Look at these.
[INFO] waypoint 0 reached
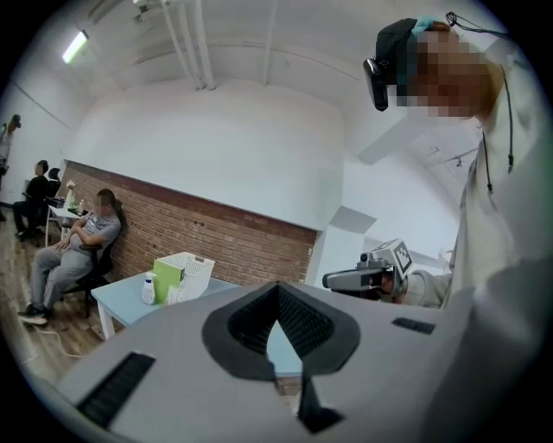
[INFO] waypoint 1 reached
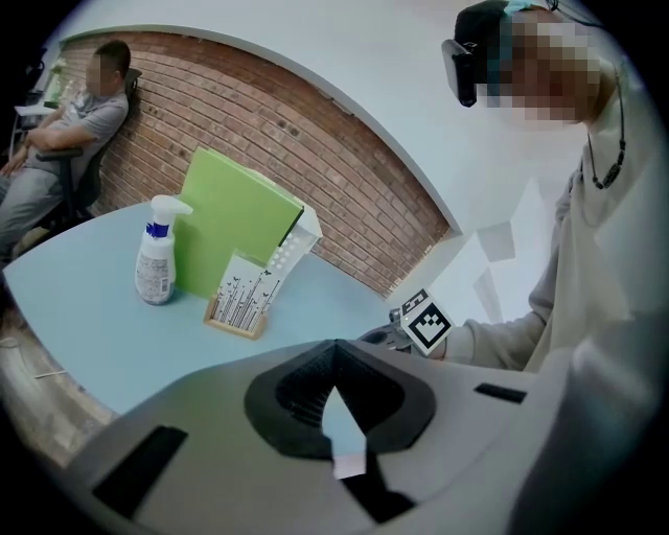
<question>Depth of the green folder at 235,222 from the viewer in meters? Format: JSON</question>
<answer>{"value_m": 0.190}</answer>
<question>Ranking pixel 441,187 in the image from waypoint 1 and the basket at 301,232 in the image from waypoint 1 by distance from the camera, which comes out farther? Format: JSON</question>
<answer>{"value": "pixel 441,187 in the image from waypoint 1"}</answer>
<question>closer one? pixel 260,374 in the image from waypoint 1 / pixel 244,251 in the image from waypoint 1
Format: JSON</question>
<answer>{"value": "pixel 260,374 in the image from waypoint 1"}</answer>
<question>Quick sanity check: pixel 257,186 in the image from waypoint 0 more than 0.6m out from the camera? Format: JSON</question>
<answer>{"value": true}</answer>
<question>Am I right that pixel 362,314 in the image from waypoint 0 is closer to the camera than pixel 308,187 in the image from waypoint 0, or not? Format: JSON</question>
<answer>{"value": true}</answer>
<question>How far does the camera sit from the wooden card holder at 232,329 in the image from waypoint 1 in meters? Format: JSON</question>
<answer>{"value_m": 0.241}</answer>
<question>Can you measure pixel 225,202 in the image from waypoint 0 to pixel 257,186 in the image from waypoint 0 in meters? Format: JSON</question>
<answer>{"value_m": 0.299}</answer>
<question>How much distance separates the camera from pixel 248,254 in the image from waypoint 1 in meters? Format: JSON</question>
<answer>{"value_m": 0.219}</answer>
